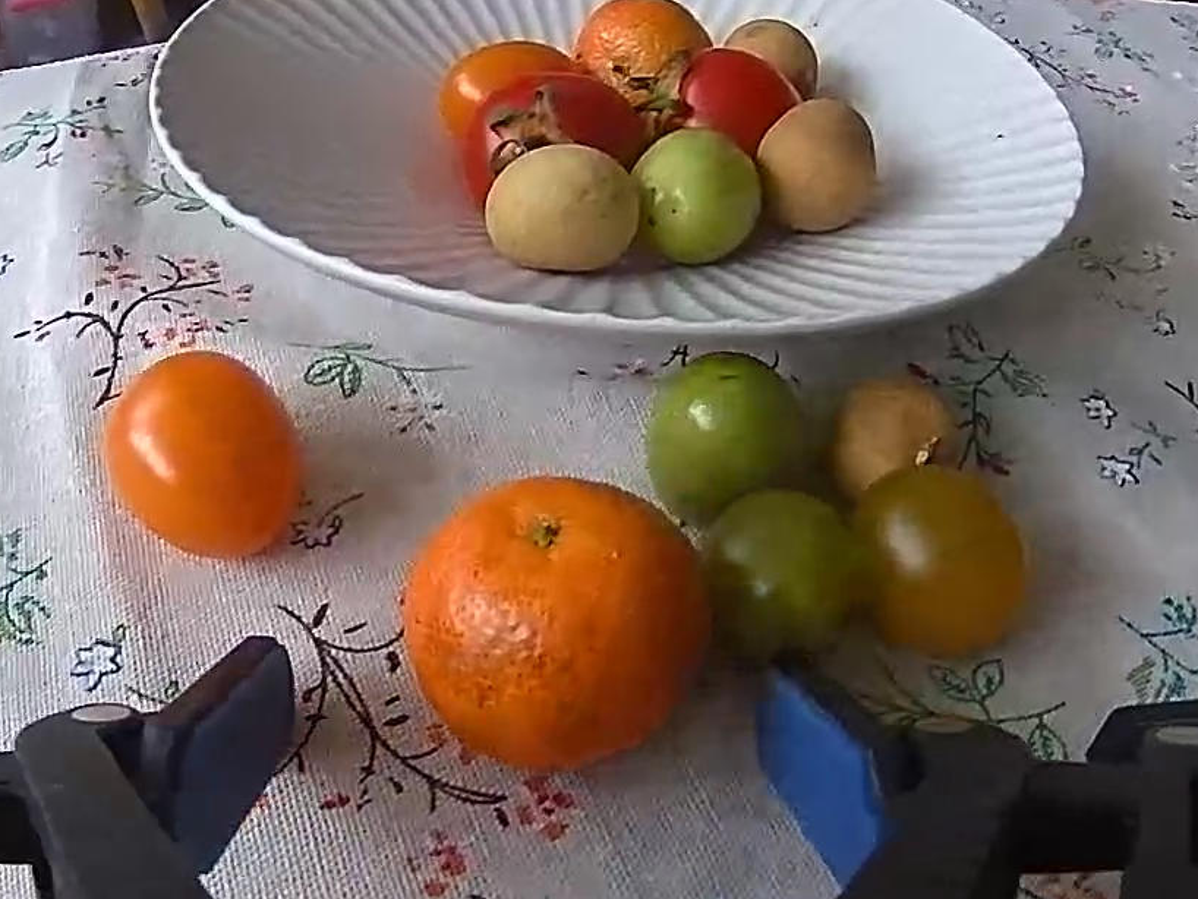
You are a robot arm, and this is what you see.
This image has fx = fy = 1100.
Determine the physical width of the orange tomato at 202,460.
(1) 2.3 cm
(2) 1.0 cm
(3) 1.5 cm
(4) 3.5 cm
4
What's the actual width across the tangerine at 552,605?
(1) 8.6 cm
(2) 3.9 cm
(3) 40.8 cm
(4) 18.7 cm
2
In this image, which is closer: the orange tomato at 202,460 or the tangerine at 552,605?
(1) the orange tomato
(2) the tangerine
2
